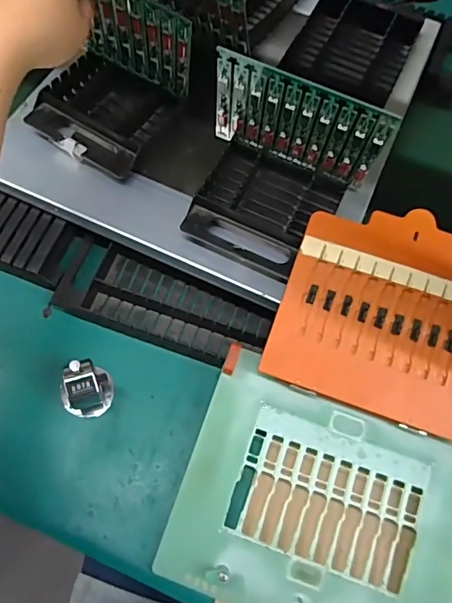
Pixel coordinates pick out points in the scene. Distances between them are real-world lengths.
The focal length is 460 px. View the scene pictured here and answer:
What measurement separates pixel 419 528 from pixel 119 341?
33.9cm

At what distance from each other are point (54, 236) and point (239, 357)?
0.798ft

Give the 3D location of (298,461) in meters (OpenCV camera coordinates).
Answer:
(0.067, 0.152, 0.428)

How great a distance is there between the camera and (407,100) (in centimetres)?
61.2

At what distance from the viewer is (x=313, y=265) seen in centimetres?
44.9

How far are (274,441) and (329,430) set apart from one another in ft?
0.175

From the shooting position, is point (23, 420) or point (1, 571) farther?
point (1, 571)

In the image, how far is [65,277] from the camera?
49.7cm

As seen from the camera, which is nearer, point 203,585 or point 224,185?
point 203,585

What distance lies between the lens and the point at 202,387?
47.3 cm

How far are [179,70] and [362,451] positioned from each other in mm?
423

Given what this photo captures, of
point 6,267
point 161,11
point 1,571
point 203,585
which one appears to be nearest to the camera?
point 203,585

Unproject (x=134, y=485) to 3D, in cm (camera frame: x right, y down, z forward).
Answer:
(-8.8, 17.6, 42.2)

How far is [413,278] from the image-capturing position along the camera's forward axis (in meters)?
0.446

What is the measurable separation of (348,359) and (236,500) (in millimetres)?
166

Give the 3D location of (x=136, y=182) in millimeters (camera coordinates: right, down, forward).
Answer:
(-101, -131, 514)

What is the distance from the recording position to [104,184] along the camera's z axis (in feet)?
1.684

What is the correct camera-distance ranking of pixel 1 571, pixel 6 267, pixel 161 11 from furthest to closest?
pixel 1 571, pixel 6 267, pixel 161 11

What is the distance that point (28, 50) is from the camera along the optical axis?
13.75 inches

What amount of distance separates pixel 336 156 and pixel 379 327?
0.171 metres

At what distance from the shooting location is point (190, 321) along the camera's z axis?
490 mm

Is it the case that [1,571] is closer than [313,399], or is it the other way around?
[313,399]

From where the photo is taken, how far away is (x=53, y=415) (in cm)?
44.7
